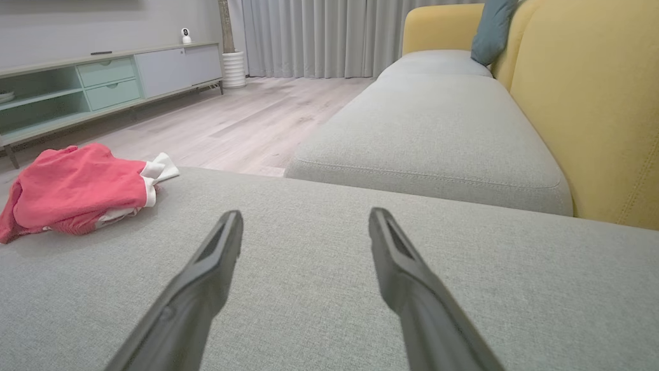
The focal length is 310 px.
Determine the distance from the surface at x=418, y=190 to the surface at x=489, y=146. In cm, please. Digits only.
19
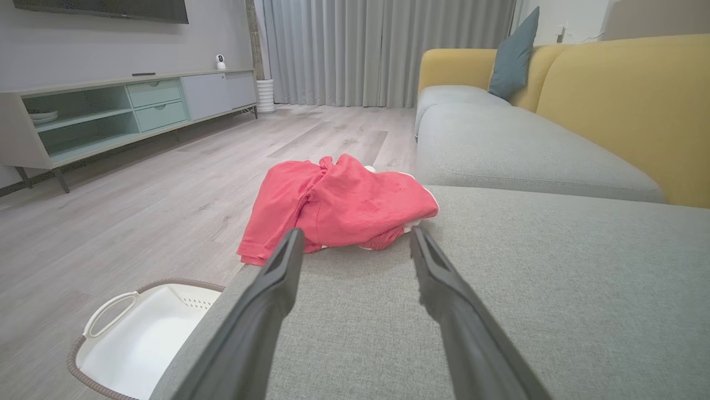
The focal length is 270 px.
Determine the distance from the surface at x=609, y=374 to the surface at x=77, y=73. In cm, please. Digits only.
260
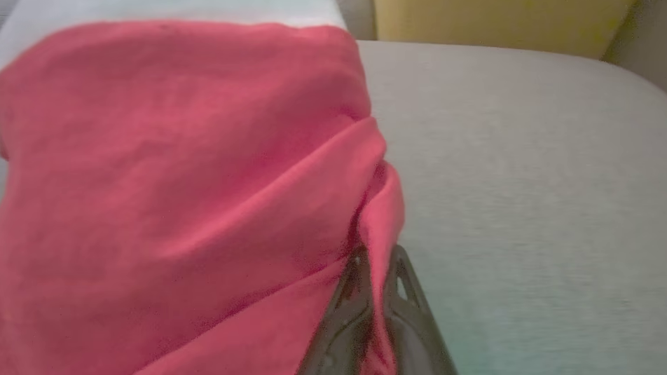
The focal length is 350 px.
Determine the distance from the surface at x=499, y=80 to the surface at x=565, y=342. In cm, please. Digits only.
23
